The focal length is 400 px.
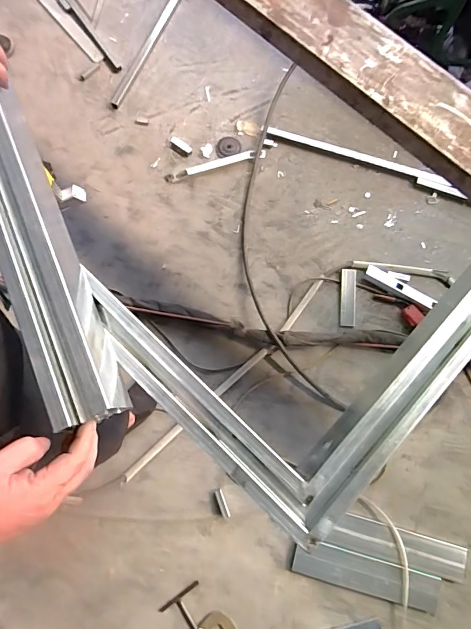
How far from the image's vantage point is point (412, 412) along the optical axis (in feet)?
1.76

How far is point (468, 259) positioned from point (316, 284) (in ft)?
1.71

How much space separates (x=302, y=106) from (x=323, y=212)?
41.3cm

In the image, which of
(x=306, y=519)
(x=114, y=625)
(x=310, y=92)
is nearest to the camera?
(x=306, y=519)

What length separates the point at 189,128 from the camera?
1.49 m

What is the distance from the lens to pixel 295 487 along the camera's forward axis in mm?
503

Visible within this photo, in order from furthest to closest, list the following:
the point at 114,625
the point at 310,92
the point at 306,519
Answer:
the point at 310,92, the point at 114,625, the point at 306,519

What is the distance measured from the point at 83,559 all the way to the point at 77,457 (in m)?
0.99

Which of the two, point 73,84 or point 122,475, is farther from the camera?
point 73,84

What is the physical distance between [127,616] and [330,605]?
0.60 m

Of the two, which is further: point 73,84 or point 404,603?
point 73,84

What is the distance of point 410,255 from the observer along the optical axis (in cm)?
139.5

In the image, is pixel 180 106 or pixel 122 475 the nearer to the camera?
pixel 122 475

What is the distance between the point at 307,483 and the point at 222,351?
0.83 m

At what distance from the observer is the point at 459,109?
0.75 m

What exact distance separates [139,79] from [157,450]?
1353 mm

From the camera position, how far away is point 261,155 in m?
1.47

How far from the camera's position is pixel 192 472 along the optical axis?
1244 millimetres

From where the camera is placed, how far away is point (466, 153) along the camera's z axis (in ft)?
2.38

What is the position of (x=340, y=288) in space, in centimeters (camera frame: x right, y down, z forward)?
(36.2, -9.1, 137.7)

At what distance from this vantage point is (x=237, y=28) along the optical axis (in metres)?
1.50

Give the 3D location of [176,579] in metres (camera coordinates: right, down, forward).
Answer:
(-0.173, 0.783, 1.179)

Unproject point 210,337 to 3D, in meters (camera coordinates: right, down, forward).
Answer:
(-0.082, 0.077, 1.336)
